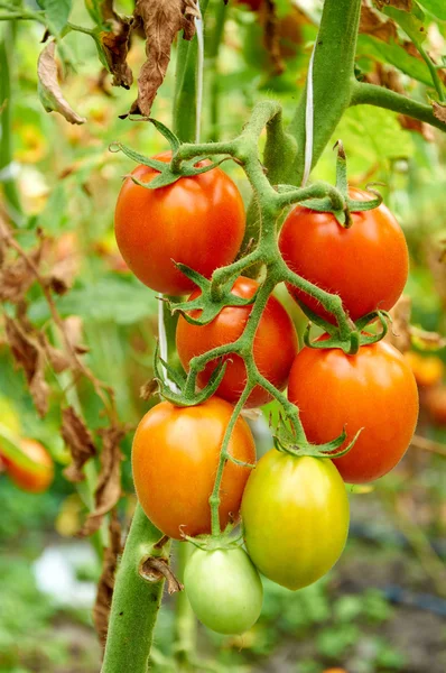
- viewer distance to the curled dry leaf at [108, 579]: 28.7 in.
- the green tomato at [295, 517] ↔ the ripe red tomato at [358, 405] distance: 2.5 in.
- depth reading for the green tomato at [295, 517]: 20.1 in.
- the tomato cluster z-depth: 21.3 in.
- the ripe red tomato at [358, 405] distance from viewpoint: 21.3 in.
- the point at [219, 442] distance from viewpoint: 21.1 in.
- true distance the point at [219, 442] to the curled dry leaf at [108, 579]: 9.0 in.
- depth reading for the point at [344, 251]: 21.5 in.
